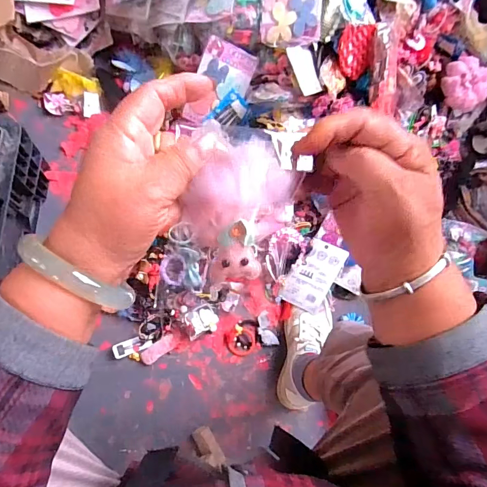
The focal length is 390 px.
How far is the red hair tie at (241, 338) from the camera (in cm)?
77.3
